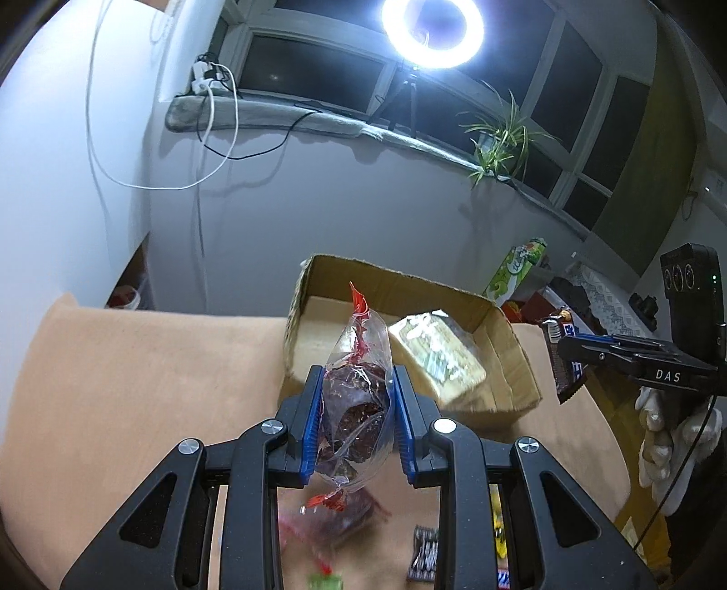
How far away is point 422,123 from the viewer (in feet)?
4.001

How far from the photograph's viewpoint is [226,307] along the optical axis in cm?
75.2

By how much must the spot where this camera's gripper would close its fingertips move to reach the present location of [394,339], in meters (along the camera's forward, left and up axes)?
(0.156, -0.037, -0.004)

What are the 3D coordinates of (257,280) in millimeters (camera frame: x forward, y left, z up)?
(724, 274, 57)

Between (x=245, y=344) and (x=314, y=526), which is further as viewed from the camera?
(x=245, y=344)

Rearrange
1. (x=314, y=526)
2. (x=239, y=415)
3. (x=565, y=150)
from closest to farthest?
(x=314, y=526) < (x=239, y=415) < (x=565, y=150)

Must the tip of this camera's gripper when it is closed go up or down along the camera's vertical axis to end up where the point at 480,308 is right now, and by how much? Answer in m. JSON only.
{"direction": "up", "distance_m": 0.026}

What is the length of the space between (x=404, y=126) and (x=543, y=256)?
26.67 inches

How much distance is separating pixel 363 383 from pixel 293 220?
0.608m

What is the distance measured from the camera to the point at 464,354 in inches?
11.14

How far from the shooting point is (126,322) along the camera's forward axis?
0.218m

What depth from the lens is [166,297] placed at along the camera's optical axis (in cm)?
67.3

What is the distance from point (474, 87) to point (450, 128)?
11.86 inches

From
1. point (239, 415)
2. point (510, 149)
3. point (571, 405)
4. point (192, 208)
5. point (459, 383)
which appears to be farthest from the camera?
point (510, 149)

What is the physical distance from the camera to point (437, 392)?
0.803ft

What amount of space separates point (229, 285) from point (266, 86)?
3.230 ft

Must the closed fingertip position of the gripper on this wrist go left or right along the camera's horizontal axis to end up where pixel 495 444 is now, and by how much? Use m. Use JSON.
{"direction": "right", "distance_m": 0.042}

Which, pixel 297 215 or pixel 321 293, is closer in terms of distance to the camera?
pixel 321 293

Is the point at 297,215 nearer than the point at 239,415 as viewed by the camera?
No

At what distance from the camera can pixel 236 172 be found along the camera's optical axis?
523 millimetres

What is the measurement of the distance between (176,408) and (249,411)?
2.57 inches

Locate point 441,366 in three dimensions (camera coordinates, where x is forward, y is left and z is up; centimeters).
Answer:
(26.7, -8.3, -6.5)

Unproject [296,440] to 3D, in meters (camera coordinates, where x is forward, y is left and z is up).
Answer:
(0.073, 0.018, -0.040)

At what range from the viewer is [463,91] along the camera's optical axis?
1.097m

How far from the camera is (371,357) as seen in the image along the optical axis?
108mm

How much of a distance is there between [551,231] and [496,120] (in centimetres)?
87.4

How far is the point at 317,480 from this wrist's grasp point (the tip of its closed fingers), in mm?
121
